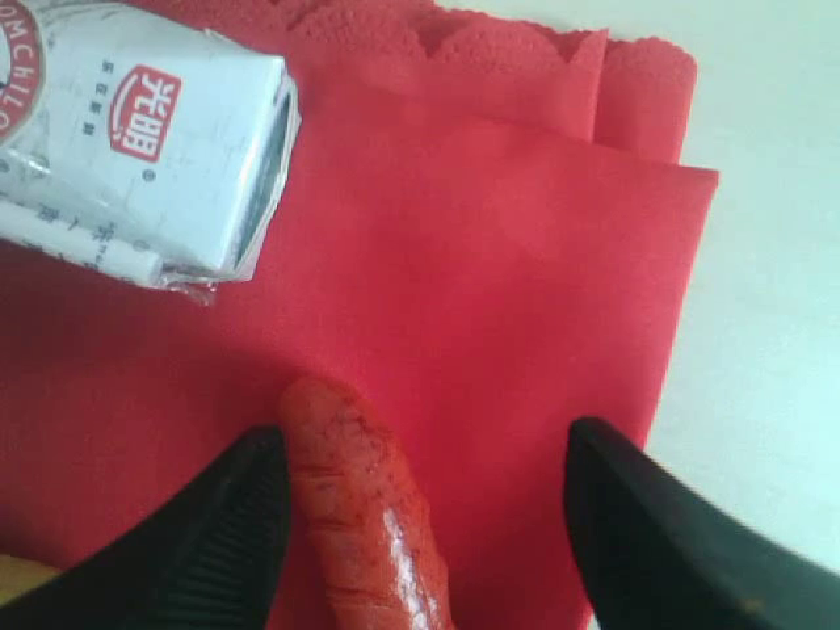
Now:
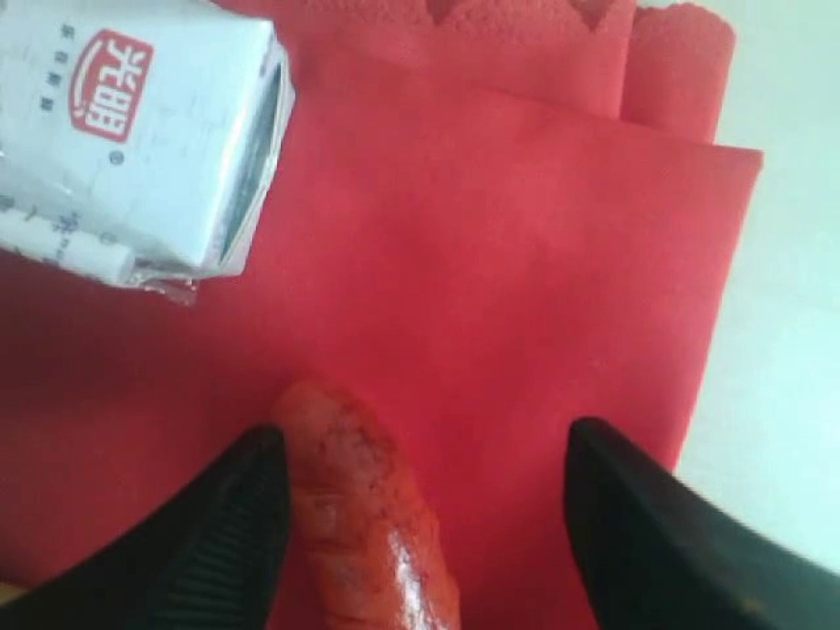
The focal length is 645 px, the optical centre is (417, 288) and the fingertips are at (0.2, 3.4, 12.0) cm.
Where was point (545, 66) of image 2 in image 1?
[525, 94]
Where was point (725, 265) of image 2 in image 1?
[685, 273]
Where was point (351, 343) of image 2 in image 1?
[351, 340]
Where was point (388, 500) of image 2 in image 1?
[384, 482]
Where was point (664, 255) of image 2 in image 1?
[632, 264]
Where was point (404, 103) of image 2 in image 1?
[399, 125]
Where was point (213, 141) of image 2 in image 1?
[232, 161]
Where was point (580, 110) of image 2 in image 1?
[557, 134]
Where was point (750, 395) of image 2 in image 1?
[711, 391]
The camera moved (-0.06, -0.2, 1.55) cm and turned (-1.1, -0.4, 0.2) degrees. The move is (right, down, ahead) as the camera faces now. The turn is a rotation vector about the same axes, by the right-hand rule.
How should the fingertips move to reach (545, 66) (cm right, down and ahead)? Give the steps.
In image 1: (525, 94)
Lens distortion: small
Corrected for the turn = (525, 94) rotated by (1.1, 0.4, -0.2) degrees = (530, 80)
Shift in x = 530 - 545 = -15 px
Pixels from centre = 530 - 417 = 113 px
Depth = (focal length · move right - pixels from centre · move ahead) / shift = (645 · (-0.06) - 113 · 1.55) / (-15) = (-38.7 - 175.15) / (-15) = -213.85 / (-15) = 14.3 cm
Right of the camera = (x - centre x) · depth / focal length = (545 - 417) · 14.3 / 645 = 2.8 cm
Down from the camera = (y - centre y) · depth / focal length = (66 - 288) · 14.3 / 645 = -4.9 cm
From the fingertips = (right, down, depth) - fingertips = (2.8, -4.9, 14.3) - (0.2, 3.4, 12.0) = (2.6, -8.3, 2.3) cm
If I closed now, would that point be between the fingertips? no
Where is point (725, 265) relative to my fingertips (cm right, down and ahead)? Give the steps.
In image 1: (685, 273)
Lens distortion: small
Corrected for the turn = (685, 273) rotated by (1.1, 0.4, -0.2) degrees = (690, 260)
Shift in x = 690 - 725 = -35 px
Pixels from centre = 690 - 417 = 273 px
Depth = (focal length · move right - pixels from centre · move ahead) / shift = (645 · (-0.06) - 273 · 1.55) / (-35) = (-38.7 - 423.15) / (-35) = -461.85 / (-35) = 13.2 cm
Right of the camera = (x - centre x) · depth / focal length = (725 - 417) · 13.2 / 645 = 6.3 cm
Down from the camera = (y - centre y) · depth / focal length = (265 - 288) · 13.2 / 645 = -0.5 cm
From the fingertips = (right, down, depth) - fingertips = (6.3, -0.5, 13.2) - (0.2, 3.4, 12.0) = (6.1, -3.9, 1.2) cm
If I closed now, would that point be between the fingertips? no
